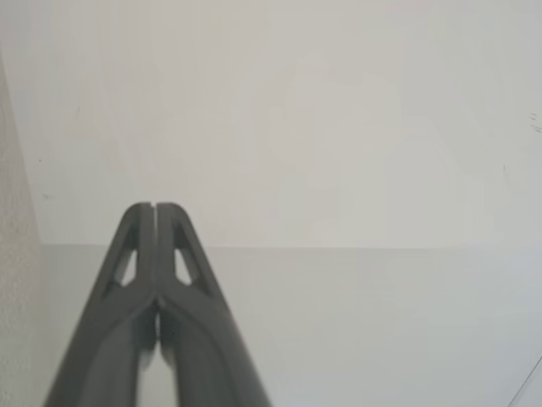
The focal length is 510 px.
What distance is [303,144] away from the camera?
0.630 m

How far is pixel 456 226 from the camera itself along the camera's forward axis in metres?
0.739

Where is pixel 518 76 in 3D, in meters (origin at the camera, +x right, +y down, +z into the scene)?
(0.268, -0.142, 0.606)

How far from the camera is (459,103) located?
2.028 ft

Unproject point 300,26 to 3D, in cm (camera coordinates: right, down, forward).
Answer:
(3.1, -18.6, 53.1)

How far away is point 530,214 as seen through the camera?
74.0 centimetres

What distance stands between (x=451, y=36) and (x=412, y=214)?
0.803ft

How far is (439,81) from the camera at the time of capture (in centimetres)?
59.4

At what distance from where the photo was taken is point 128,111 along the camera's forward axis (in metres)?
0.566

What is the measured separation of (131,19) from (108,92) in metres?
0.093

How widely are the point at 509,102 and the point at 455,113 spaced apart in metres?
0.060

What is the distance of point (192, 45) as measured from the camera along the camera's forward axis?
1.728 ft

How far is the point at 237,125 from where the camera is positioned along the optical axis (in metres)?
0.601

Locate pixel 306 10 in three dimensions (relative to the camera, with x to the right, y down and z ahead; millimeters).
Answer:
(37, -198, 520)

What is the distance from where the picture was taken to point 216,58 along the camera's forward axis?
54.2cm
